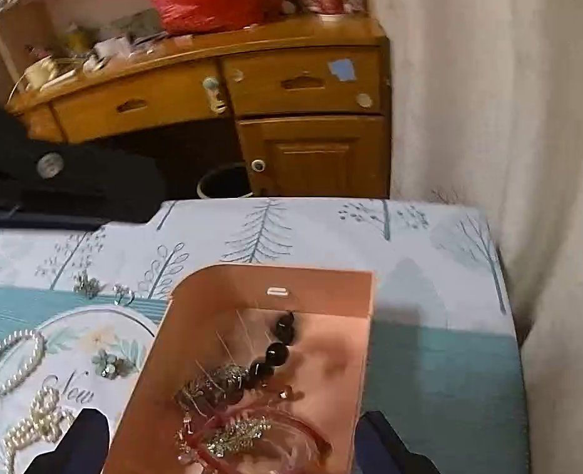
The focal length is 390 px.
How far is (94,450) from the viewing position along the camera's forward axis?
0.080m

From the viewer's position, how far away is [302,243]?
0.354 meters

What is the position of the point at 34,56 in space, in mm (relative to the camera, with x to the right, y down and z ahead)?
(-968, -788, 1153)

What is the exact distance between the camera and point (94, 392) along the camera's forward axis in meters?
0.249

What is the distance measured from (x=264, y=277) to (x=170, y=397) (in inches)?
4.53

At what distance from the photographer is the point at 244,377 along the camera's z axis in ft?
0.841

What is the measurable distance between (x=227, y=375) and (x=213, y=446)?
0.182 feet

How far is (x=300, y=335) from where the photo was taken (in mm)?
287

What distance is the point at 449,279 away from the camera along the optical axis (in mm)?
322

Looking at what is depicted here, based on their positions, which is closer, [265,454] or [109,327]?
[265,454]

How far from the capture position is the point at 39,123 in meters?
0.981

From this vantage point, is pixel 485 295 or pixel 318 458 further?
pixel 485 295

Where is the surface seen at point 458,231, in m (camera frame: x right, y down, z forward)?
(0.170, -0.011, 0.364)

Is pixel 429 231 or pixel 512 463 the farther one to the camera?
pixel 429 231

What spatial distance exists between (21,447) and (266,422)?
19.9cm

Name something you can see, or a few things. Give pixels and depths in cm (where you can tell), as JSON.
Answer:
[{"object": "pink tray", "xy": [353, 391]}, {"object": "wooden desk", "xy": [278, 84]}, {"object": "black bead bracelet", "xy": [275, 356]}, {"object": "red cord bracelet", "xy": [309, 431]}, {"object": "tablecloth", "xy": [434, 384], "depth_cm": 25.2}, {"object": "pearl bracelet", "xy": [13, 362]}]

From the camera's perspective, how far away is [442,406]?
0.239 meters

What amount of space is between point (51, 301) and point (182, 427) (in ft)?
0.649
